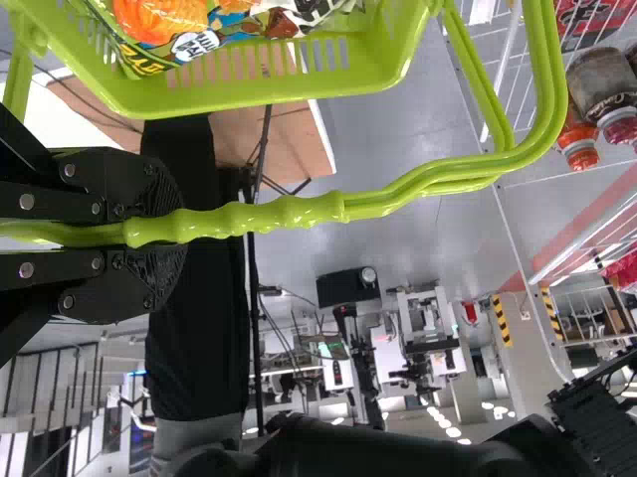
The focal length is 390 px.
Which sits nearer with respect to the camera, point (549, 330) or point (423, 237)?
point (549, 330)

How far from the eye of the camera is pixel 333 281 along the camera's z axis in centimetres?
374.2

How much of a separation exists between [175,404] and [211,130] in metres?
0.878

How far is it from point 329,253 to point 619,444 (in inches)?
116.37

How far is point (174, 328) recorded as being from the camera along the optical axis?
1.137 m

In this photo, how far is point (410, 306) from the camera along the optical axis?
4.655m

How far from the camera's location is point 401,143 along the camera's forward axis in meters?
1.849

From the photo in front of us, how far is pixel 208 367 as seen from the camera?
3.749ft

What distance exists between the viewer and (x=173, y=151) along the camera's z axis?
1.270 m

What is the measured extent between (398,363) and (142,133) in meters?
4.274

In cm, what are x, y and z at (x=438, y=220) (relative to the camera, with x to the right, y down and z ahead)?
(87.4, -10.6, 283.4)

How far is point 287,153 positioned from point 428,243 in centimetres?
204.3

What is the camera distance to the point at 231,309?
4.115 feet

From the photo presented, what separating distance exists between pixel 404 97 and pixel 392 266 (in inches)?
94.13

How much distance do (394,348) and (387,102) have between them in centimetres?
388.2

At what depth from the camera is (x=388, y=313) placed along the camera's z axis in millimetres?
5000

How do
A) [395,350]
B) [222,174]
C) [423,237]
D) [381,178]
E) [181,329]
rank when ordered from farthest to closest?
1. [395,350]
2. [423,237]
3. [381,178]
4. [222,174]
5. [181,329]

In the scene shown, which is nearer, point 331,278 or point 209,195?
point 209,195

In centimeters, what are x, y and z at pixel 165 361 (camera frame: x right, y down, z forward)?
(-43.3, 36.2, 110.9)

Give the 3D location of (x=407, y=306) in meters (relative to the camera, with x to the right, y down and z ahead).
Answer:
(1.054, 0.847, 4.593)

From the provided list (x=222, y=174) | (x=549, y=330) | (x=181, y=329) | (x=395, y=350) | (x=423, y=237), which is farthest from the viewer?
(x=395, y=350)

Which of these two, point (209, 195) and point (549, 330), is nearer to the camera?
point (549, 330)

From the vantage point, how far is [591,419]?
0.287 meters
